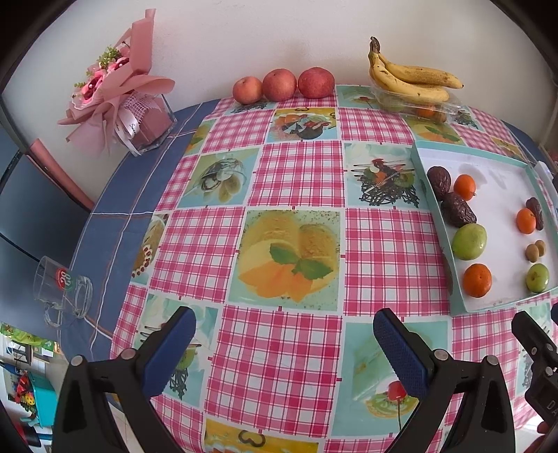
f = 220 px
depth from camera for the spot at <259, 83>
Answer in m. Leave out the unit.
0.369
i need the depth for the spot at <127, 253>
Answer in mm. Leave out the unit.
280
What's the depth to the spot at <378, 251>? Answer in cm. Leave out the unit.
21.0
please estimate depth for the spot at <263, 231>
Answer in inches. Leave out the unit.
9.7
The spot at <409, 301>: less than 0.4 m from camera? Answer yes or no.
Yes
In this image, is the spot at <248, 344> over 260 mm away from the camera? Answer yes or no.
No
